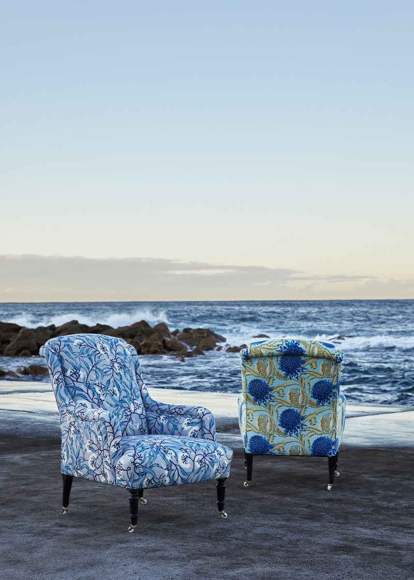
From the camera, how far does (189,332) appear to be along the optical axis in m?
29.1

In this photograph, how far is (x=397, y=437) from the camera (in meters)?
6.59

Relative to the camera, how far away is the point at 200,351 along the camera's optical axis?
880 inches

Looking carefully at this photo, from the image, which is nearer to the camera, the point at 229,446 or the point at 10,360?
the point at 229,446

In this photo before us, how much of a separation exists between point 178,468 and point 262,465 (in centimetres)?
199

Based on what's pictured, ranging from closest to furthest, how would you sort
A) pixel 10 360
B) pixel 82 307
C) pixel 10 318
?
pixel 10 360
pixel 10 318
pixel 82 307

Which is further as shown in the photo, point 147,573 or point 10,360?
point 10,360

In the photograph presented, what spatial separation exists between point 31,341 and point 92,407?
61.2 ft

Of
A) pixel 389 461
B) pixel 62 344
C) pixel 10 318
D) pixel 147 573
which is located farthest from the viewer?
pixel 10 318

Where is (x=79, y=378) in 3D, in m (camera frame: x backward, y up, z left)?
(-4.13, -0.53, 0.76)

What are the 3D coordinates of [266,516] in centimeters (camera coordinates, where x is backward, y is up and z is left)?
(-398, -130, -34)

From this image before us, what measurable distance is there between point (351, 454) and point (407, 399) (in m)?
7.05

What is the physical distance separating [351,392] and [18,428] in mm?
7703

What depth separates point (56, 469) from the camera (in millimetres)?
5270

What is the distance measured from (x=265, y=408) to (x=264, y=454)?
32 centimetres

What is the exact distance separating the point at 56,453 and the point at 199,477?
2.47 m

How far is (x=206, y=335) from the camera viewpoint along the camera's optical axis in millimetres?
28188

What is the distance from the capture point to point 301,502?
432cm

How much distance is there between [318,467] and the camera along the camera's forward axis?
5.45 m

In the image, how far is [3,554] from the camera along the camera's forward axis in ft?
10.7

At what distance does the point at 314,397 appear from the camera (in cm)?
474

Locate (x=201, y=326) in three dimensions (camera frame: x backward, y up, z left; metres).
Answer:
(-41.06, -2.16, 0.32)

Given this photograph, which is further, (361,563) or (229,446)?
(229,446)
